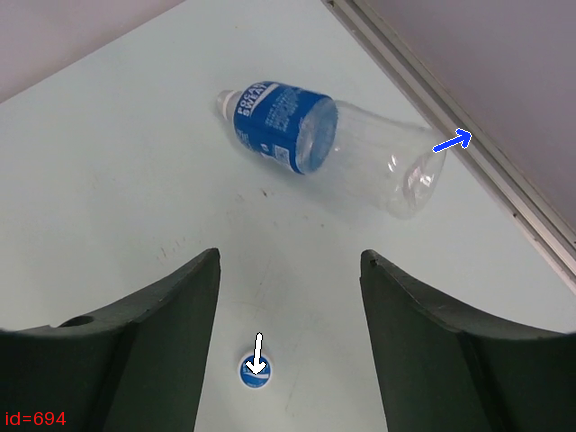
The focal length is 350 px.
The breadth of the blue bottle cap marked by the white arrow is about 0.026 m.
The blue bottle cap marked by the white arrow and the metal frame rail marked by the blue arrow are 0.308 m apart.
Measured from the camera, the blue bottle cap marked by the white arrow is 0.275 m away.
